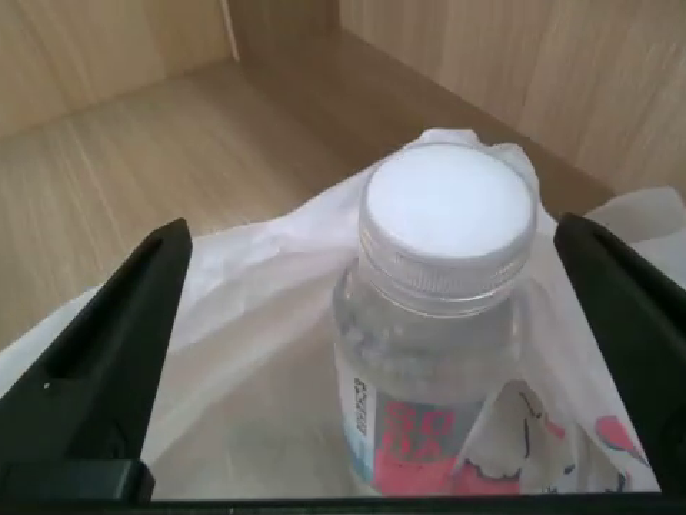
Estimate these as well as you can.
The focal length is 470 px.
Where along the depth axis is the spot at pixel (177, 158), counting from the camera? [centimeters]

I'd estimate 43.6 cm.

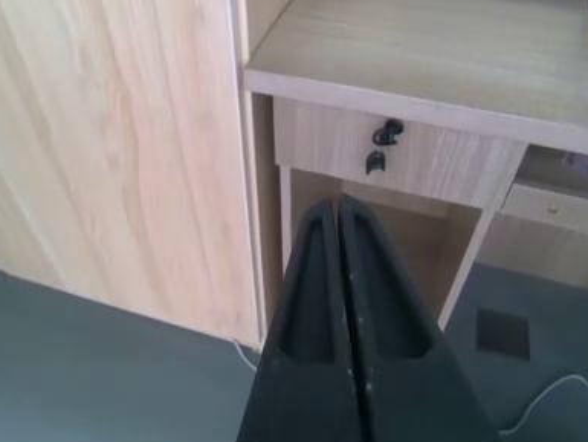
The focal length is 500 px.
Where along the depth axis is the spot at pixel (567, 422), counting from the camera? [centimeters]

I'd estimate 103.2 cm.

